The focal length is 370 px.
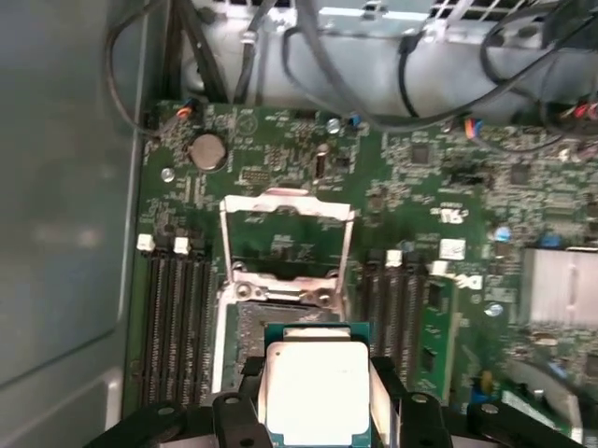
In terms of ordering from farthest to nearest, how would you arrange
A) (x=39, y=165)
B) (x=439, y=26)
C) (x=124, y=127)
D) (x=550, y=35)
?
(x=439, y=26) > (x=124, y=127) > (x=550, y=35) > (x=39, y=165)

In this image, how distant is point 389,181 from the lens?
0.214m

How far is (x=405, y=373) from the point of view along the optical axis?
21.0 cm

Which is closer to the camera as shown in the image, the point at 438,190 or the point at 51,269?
the point at 51,269

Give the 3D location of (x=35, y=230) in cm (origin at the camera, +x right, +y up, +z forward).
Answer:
(-10.0, -0.1, 14.0)

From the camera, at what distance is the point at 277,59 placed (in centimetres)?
23.1

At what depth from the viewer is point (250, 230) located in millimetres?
216

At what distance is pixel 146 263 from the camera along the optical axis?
215mm

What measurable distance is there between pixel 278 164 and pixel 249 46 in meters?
0.081

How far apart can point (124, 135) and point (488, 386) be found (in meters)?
0.241

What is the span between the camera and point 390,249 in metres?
0.213

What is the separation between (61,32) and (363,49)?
162mm

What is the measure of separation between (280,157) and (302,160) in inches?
0.50

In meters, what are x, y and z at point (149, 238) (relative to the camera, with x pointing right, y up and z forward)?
(-0.080, -0.006, 0.200)

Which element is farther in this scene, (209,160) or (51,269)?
(209,160)

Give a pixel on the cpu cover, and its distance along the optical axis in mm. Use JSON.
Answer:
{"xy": [287, 203], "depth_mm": 212}

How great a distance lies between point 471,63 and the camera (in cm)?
22.7

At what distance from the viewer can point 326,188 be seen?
0.215 m
